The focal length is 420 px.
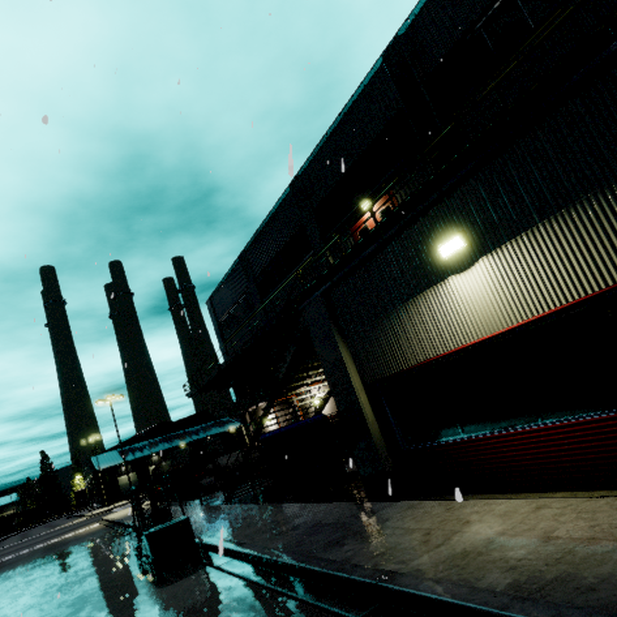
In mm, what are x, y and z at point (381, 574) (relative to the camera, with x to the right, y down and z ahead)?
(893, 3318, 5008)

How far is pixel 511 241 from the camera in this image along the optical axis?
22.0 ft

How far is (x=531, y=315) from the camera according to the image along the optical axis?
21.6 ft

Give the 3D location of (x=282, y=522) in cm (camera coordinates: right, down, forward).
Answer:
(-67, 528, 981)

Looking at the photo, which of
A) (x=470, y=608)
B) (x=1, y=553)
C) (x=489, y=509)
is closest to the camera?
(x=470, y=608)

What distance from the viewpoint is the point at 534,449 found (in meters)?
6.74

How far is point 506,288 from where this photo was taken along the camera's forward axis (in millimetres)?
6842

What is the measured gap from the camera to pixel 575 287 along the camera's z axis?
20.0 ft

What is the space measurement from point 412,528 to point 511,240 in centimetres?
468

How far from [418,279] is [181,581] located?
801 cm

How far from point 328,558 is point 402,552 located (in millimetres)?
1230

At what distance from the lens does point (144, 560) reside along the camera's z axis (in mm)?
9356

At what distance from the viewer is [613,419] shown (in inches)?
231

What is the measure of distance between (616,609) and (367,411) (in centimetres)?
637

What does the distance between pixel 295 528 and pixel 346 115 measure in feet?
59.3

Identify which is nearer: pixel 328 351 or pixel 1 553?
pixel 328 351

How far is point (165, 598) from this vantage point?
7.54 meters

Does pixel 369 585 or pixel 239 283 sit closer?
pixel 369 585

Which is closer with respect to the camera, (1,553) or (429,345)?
(429,345)

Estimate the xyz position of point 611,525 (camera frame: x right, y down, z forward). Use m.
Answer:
(3.26, 2.37, 4.66)

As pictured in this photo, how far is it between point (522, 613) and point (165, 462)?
6053 cm

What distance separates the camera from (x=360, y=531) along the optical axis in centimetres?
714

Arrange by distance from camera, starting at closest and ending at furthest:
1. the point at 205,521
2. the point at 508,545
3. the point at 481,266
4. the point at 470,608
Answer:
the point at 470,608 → the point at 508,545 → the point at 481,266 → the point at 205,521
